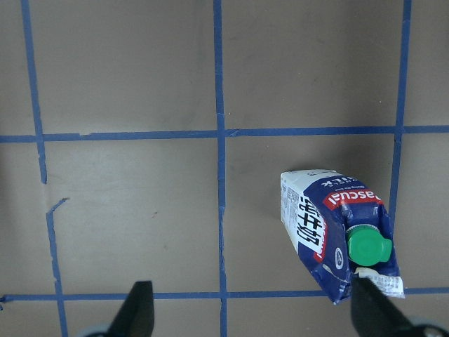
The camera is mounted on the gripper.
[request] Is the horizontal gap from the milk at (x=333, y=227) to the left edge bigger than half the image width?
[reply] Yes
[request] From the camera's view, which side of the milk at (x=333, y=227), left or right, is farther from the gripper?
[reply] Right
[request] If the camera swivels sideways, in which direction, left or right, is the red label at (x=351, y=198) lost before it is ever centred?
[reply] Left
[request] In photo terms, if a rope tied to the red label at (x=351, y=198) is pulled rightwards, does the red label at (x=351, y=198) move toward the centre or away from the centre?
[reply] Away from the centre
